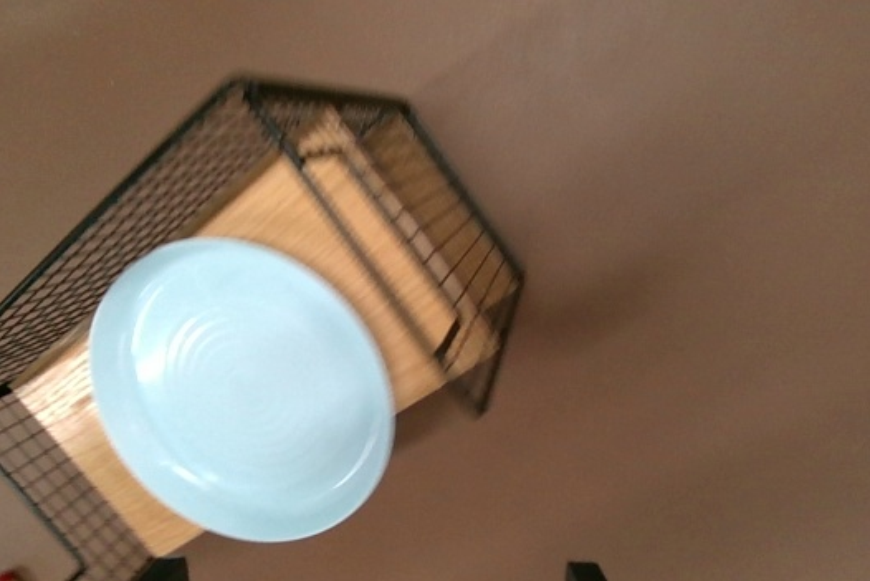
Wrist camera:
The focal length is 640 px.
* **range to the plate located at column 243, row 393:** 355 mm.
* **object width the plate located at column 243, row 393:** 177 mm.
